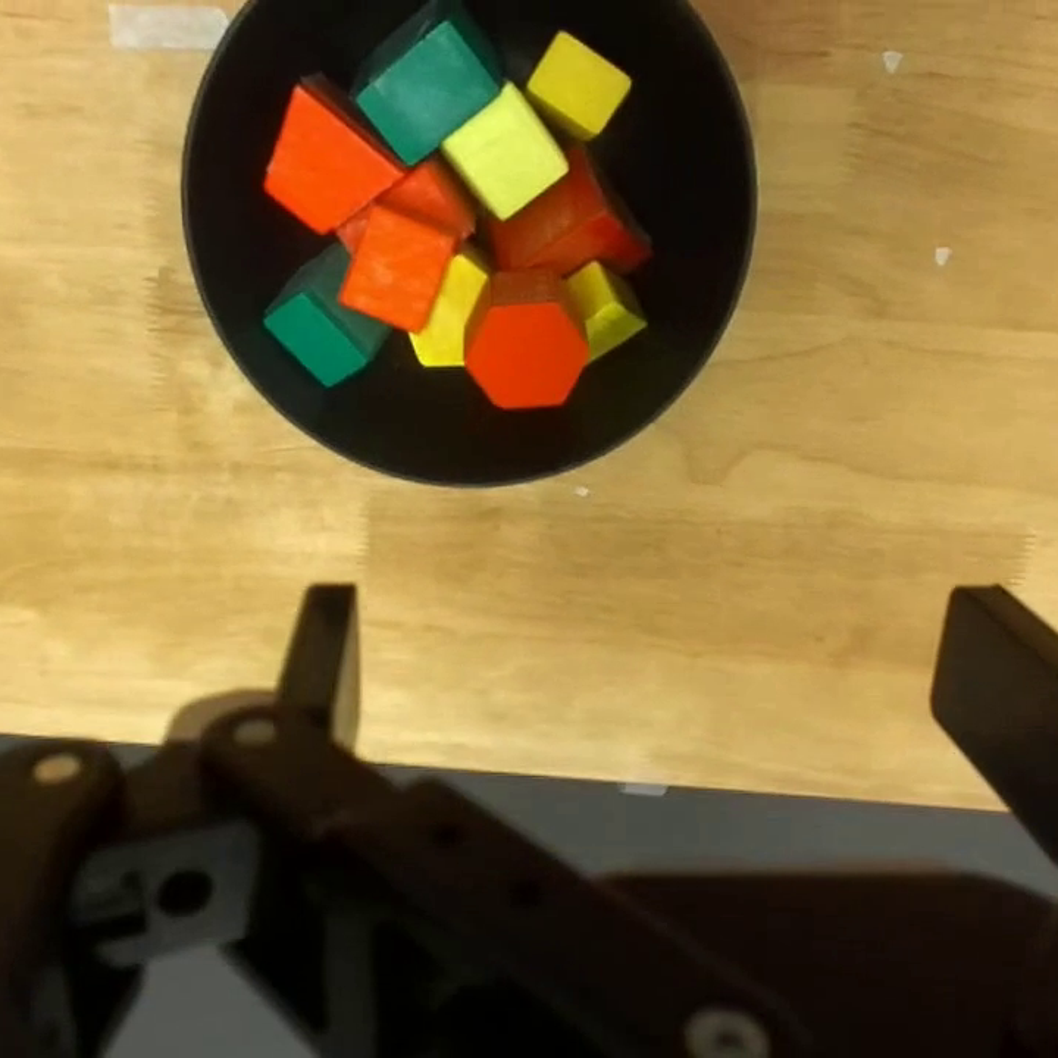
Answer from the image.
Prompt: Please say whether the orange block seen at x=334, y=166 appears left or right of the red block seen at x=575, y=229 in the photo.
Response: left

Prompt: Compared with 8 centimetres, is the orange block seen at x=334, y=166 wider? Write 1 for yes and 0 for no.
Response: 0

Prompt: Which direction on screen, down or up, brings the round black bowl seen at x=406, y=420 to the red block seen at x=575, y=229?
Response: up

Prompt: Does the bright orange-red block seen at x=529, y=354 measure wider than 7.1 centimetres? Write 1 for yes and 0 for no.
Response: 0

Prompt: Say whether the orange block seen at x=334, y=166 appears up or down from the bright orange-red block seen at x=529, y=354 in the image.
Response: up

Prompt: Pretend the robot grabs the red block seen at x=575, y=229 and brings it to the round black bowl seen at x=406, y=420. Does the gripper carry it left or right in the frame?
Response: left

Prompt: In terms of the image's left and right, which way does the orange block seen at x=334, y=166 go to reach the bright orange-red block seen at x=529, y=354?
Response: right

